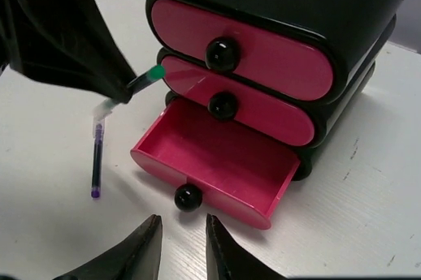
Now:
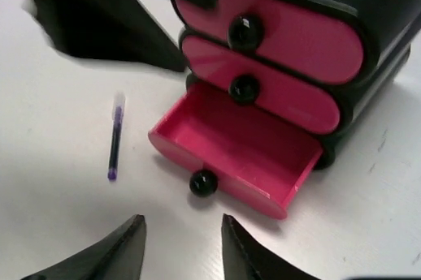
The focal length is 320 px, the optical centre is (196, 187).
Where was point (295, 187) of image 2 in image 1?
[277, 198]
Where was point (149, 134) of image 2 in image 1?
[131, 151]
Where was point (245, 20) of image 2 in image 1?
[222, 45]
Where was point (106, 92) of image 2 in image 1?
[85, 110]
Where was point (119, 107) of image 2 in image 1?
[99, 124]
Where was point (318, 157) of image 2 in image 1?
[296, 168]
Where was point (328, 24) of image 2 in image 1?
[300, 48]
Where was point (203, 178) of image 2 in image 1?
[187, 193]
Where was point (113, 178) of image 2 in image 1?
[97, 197]
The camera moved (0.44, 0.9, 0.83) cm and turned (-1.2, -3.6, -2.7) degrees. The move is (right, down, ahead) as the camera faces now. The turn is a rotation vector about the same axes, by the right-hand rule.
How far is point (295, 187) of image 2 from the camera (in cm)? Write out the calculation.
Match in image 1: (277, 198)
Lens distortion: small
Corrected for the turn = (277, 198) rotated by (1.2, 3.6, 2.7) degrees = (298, 196)
Shift in y = 196 − 187 = 9 px, too small to triangulate
Depth by eye ≈ 30.4 cm
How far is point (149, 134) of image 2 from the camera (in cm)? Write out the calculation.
Match in image 1: (131, 151)
Lens distortion: small
Corrected for the turn = (131, 151) rotated by (1.2, 3.6, 2.7) degrees = (153, 142)
Shift in y = 142 − 134 = 8 px, too small to triangulate
Depth by eye ≈ 35.6 cm
